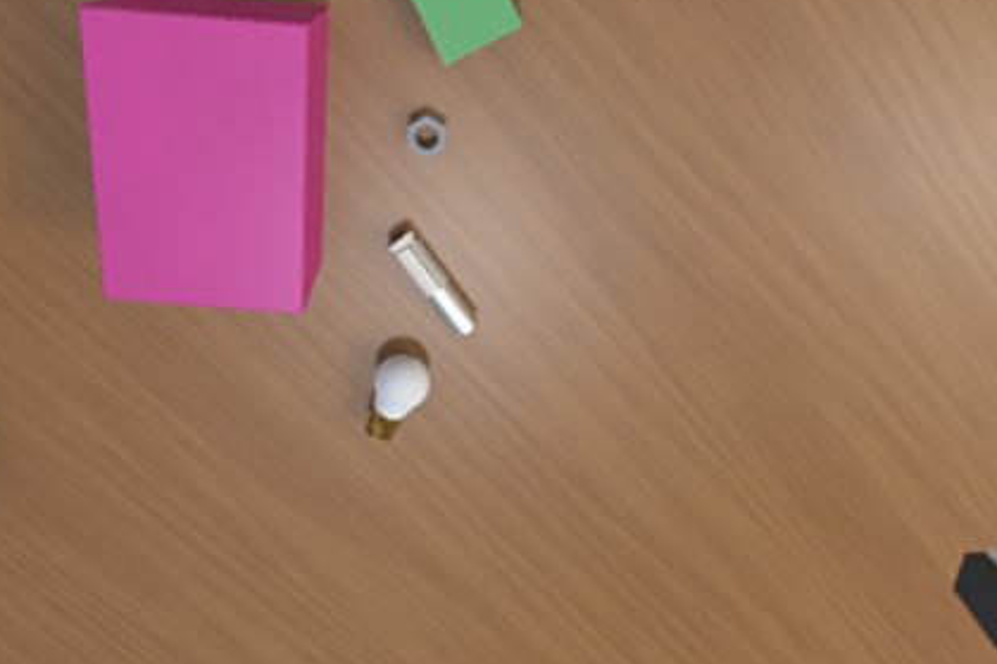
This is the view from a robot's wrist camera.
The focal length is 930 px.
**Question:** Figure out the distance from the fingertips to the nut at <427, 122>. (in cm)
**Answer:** 24.5cm

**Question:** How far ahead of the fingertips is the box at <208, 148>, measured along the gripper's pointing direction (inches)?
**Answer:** 8.0in

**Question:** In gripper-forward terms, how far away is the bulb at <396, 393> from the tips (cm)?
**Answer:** 22.8cm

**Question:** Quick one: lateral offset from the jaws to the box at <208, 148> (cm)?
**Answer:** left by 6.6cm

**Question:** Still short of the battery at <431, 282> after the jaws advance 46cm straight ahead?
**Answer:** no

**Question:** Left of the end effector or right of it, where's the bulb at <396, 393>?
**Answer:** left

